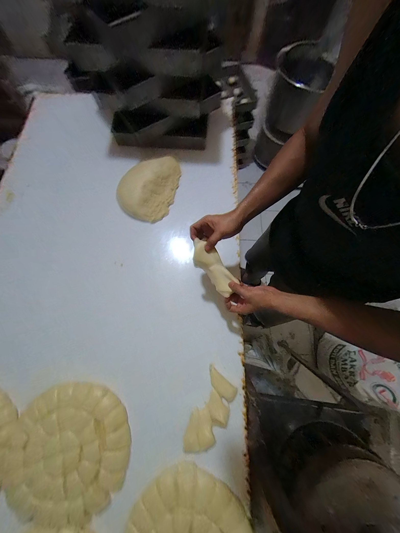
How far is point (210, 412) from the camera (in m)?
0.506
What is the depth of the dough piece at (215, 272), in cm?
46.8
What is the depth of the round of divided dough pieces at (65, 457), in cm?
47.2
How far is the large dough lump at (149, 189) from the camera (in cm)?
70.2
